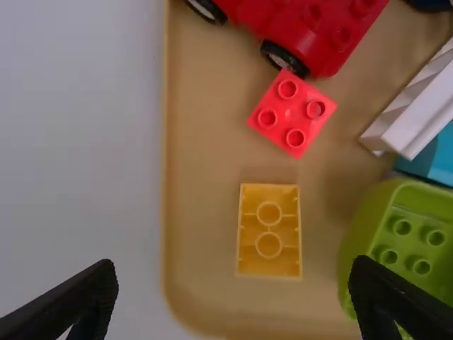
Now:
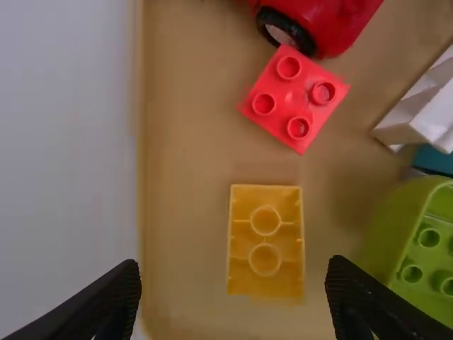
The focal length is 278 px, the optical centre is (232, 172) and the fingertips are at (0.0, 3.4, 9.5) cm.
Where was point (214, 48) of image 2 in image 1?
[225, 70]
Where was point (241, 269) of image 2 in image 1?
[249, 253]
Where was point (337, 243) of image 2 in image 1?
[330, 232]
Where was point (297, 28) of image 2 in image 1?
[294, 58]
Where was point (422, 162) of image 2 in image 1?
[400, 165]
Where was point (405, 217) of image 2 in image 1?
[376, 211]
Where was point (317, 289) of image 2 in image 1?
[313, 272]
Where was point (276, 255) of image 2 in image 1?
[277, 242]
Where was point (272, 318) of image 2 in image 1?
[274, 297]
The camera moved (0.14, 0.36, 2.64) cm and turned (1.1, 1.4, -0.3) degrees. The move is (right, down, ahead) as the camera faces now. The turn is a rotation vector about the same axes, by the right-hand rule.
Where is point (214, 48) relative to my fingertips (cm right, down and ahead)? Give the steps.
Match in image 1: (225, 70)
Lens distortion: small
With the camera's turn undone = (225, 70) rotated by (-1.1, -1.4, 0.3) degrees = (219, 76)
Parallax in y = 76 - 48 = 28 px
Pixels from centre = 76 - 172 = -96 px
Depth = (focal length * move down - pixels from centre * move ahead) / parallax = (278 * 0.36 - (-96) * 2.64) / 28 = (100.08 - (-253.44)) / 28 = 353.52 / 28 = 12.6 cm
Right of the camera = (x - centre x) * depth / focal length = (214 - 232) * 12.6 / 278 = -0.8 cm
Down from the camera = (y - centre y) * depth / focal length = (48 - 172) * 12.6 / 278 = -5.6 cm
Offset = (right, down, depth) - fingertips = (-0.8, -5.6, 12.6) - (0.0, 3.4, 9.5) = (-0.8, -9.0, 3.1) cm
If I closed now, would that point be between the fingertips? no
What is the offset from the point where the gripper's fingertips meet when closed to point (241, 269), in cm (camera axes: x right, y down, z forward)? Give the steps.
Match in image 1: (249, 253)
Lens distortion: small, but the parallax is too slight for a reliable depth
Depth by eye ≈ 11.8 cm
Right of the camera = (x - centre x) * depth / focal length = (241 - 232) * 11.8 / 278 = 0.4 cm
Down from the camera = (y - centre y) * depth / focal length = (269 - 172) * 11.8 / 278 = 4.1 cm
Offset = (right, down, depth) - fingertips = (0.4, 4.1, 11.8) - (0.0, 3.4, 9.5) = (0.4, 0.7, 2.3) cm
If I closed now, would that point be between the fingertips? no
